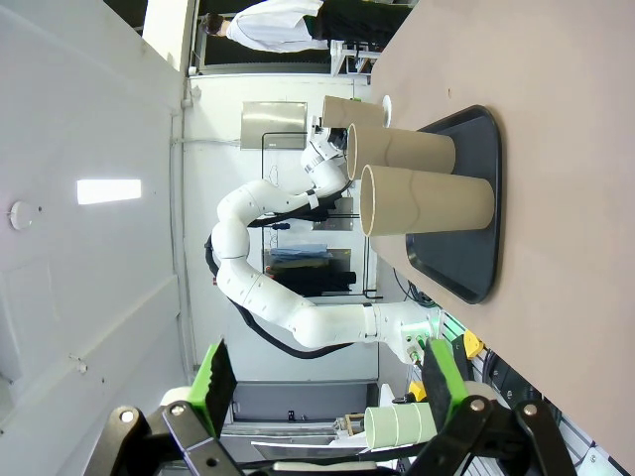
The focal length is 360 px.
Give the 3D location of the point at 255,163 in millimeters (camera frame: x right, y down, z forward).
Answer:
(-801, -1014, 4169)

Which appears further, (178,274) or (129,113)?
(178,274)

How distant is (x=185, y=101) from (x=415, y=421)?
4.43 meters

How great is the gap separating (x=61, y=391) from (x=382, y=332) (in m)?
2.04

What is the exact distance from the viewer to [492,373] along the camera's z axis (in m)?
0.62

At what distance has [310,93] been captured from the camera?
13.515 feet

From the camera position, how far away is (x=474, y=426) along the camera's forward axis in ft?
0.28

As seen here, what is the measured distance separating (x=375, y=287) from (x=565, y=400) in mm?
4034

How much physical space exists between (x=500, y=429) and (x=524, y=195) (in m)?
0.33

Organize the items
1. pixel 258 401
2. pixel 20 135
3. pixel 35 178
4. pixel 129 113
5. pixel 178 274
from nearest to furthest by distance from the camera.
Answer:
pixel 20 135, pixel 35 178, pixel 129 113, pixel 178 274, pixel 258 401

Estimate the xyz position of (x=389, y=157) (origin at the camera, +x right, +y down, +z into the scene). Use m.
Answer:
(0.095, -0.129, 0.496)

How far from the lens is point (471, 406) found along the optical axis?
9.2 cm

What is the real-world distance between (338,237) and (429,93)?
3605 mm

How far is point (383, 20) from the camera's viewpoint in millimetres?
2011

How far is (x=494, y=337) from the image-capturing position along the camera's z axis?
407 millimetres

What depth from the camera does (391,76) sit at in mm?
831

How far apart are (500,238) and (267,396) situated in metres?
4.83

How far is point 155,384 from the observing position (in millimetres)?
3135

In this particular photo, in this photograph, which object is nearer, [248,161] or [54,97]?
[54,97]

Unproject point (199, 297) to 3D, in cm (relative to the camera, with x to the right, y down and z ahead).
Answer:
(-152.7, 62.0, 428.2)

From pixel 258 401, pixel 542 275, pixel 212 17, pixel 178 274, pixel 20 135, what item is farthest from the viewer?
pixel 258 401

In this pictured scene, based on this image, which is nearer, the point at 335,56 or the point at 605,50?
the point at 605,50

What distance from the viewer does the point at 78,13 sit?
5.557 ft
